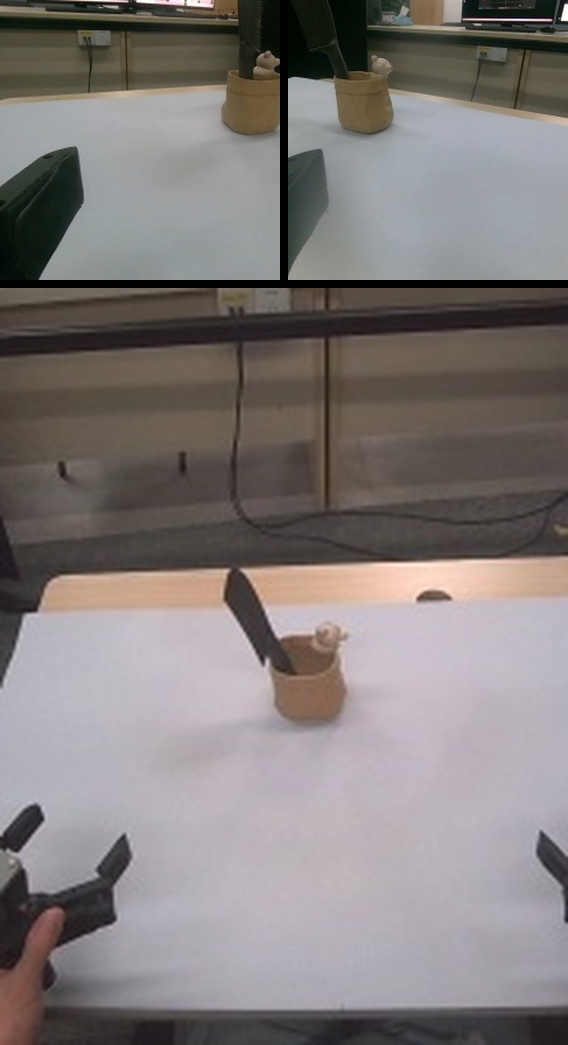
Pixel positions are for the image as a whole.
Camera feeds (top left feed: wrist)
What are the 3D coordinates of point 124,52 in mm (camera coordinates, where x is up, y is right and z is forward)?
(500, -86, 1475)

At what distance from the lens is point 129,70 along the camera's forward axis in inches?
61.12

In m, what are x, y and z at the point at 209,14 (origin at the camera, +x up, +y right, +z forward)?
(0.900, 0.497, 1.751)

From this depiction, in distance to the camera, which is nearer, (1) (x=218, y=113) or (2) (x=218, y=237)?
(2) (x=218, y=237)

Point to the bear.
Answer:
[266, 64]

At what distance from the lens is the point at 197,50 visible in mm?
1599

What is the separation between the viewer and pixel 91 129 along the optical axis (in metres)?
0.348

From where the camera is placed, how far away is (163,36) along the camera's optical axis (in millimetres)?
1505

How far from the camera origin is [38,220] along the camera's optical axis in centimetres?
7.1

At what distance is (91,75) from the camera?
148.3cm

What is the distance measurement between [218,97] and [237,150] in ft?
0.639

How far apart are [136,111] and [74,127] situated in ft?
0.334

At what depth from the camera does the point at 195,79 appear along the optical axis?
66.54 inches

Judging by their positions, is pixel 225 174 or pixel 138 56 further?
pixel 138 56

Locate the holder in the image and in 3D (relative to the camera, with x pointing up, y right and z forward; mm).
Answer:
(252, 103), at (48, 146, 311)

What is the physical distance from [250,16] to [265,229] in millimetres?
215

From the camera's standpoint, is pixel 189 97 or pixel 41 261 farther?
pixel 189 97

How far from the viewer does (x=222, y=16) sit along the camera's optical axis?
1.625 metres
